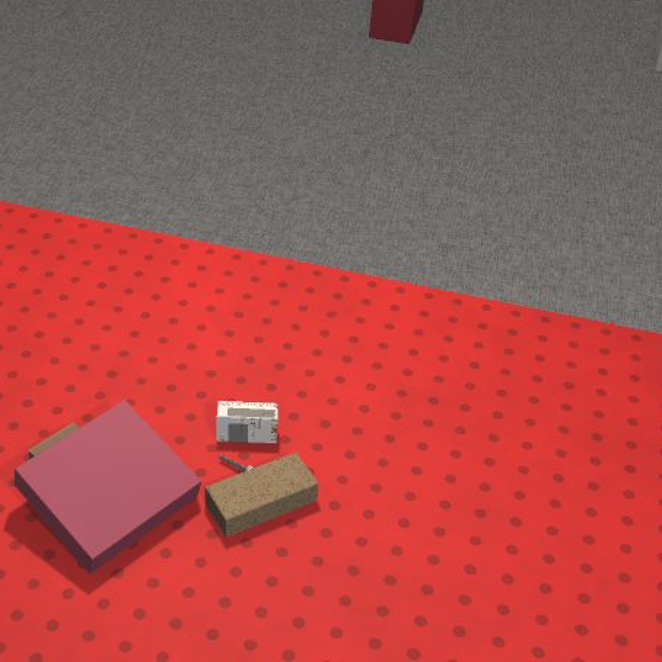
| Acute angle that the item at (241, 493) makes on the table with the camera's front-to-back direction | 56 degrees |
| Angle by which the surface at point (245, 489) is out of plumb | 90 degrees |
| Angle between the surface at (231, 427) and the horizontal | 90 degrees |
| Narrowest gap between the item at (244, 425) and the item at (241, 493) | 31 millimeters |
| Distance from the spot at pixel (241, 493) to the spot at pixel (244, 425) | 73 millimeters |
